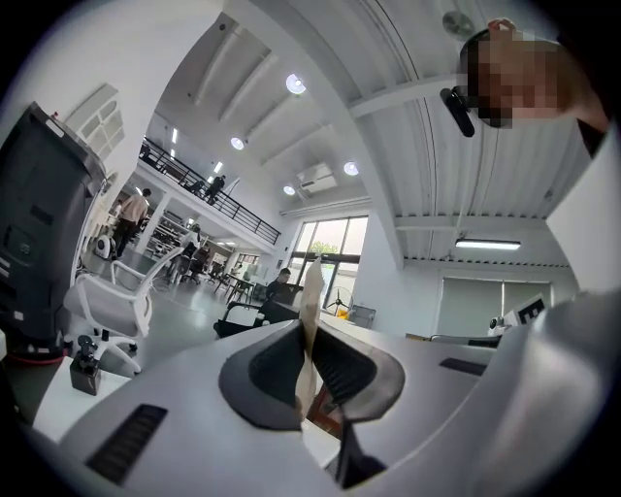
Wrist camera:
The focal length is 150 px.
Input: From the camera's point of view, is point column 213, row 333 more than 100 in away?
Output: no
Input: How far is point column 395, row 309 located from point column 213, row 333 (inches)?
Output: 151.9 in
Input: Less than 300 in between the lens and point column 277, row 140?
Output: yes
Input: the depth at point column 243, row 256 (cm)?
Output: 664.9 cm
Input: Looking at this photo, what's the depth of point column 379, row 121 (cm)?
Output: 106.2 cm
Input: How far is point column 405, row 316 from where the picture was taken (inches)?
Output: 119.1 in
